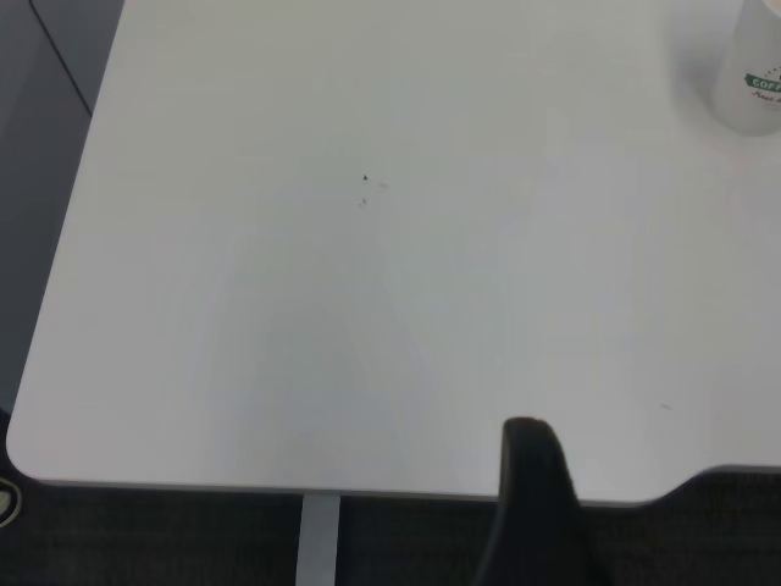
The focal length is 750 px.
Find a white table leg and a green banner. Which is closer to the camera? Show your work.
White table leg: pixel (315, 568), depth: about 127.2 cm
Green banner: pixel (754, 82), depth: about 56.1 cm
Comparison: 56.1 < 127.2
Answer: green banner
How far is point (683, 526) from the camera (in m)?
1.286
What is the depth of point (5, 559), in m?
1.307
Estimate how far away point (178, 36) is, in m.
0.657
